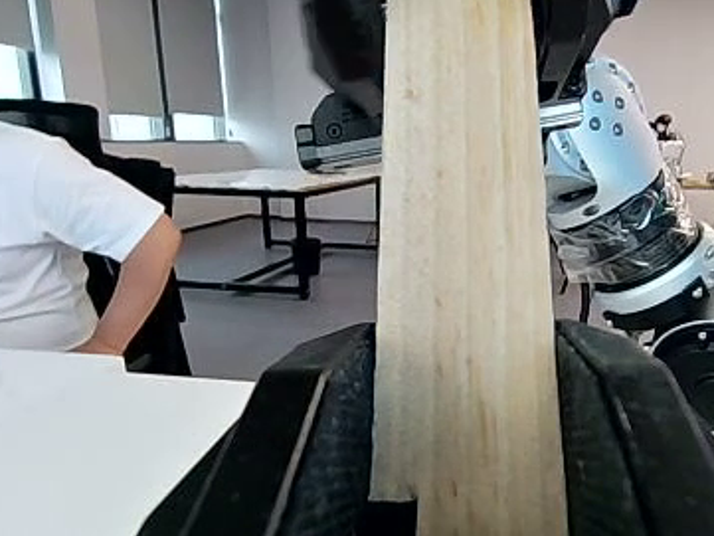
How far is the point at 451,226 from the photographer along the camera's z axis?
0.313 feet

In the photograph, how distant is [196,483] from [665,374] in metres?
0.05

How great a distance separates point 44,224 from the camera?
1.08 metres

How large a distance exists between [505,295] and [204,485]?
5.0cm

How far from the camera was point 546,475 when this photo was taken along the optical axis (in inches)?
3.09

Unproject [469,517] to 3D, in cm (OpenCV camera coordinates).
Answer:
(1.5, 3.4, 7.9)

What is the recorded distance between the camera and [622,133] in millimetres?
260

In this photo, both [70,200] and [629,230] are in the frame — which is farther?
[70,200]

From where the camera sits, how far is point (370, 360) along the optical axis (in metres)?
0.09

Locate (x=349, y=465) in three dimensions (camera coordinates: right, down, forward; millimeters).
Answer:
(-1, 25, 74)

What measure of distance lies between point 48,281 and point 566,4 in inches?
46.09

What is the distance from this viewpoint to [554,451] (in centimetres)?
7.9

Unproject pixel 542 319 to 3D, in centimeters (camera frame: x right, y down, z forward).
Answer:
(2.8, 0.8, 8.7)

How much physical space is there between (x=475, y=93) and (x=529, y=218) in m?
0.03

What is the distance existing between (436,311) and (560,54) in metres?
0.07

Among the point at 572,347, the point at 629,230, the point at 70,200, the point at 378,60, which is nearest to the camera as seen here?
the point at 572,347

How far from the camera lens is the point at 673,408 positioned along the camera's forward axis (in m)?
0.06

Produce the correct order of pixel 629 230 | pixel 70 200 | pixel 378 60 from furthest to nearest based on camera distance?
pixel 70 200 → pixel 629 230 → pixel 378 60

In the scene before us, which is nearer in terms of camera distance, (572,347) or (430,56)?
(572,347)

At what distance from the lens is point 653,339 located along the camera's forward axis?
0.31 meters

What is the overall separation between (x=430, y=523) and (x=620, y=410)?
32 mm

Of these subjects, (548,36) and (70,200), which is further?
(70,200)

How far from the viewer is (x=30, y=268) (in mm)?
1117
